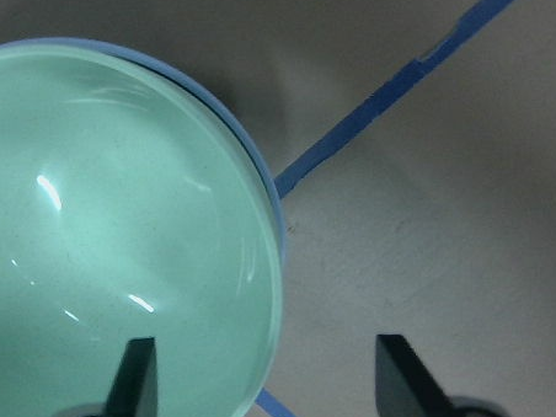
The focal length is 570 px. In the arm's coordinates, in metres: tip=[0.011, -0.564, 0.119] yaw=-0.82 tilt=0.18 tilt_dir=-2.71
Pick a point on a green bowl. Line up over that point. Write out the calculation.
Green bowl: pixel (75, 204)
Going straight down, the gripper lands at: (261, 259)
Error right in the image ≈ -0.085 m
Error up in the image ≈ 0.008 m
Image right, in the arm's axes = (cos(yaw), sin(yaw)) = (cos(-0.82), sin(-0.82)) = (0.682, -0.731)
Image up, in the arm's axes = (-sin(yaw), cos(yaw)) = (0.731, 0.682)
Move = error right × image right + error up × image up = -0.085 × (0.682, -0.731) + 0.008 × (0.731, 0.682) = (-0.052, 0.068) m
New position = tip + move = (0.011, -0.564) + (-0.052, 0.068) = (-0.041, -0.496) m
Length of the move = √((-0.052)² + 0.068²) = 0.086 m
Lined up before moving (within 0.02 m)? 0.086 ≥ 0.02, so no
